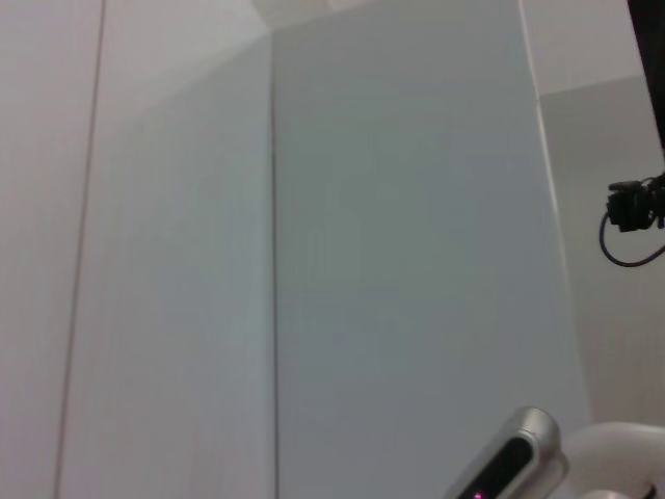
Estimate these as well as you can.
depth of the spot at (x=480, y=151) About 32.4in.
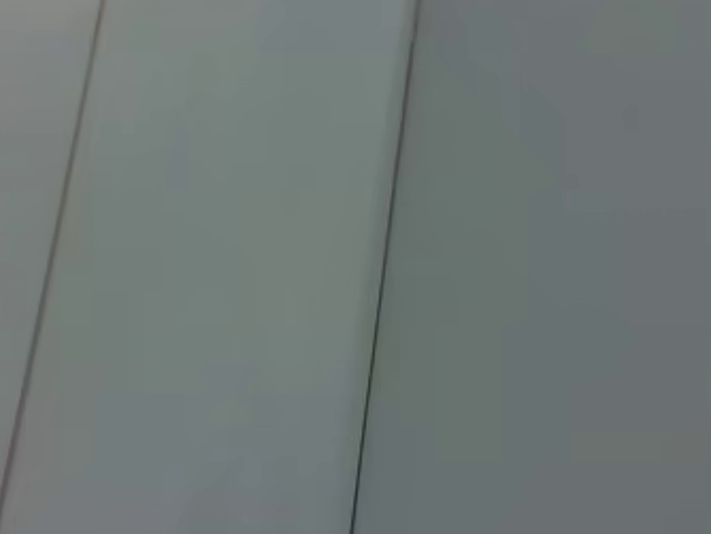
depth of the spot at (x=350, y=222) About 36.3in.
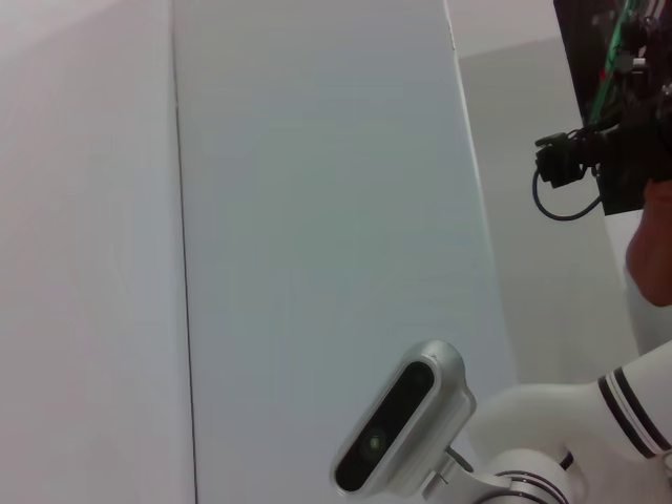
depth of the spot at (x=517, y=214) About 72.1in.
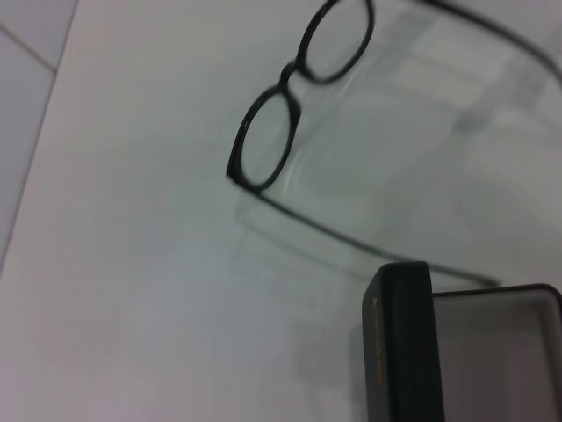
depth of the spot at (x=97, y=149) About 16.0in.
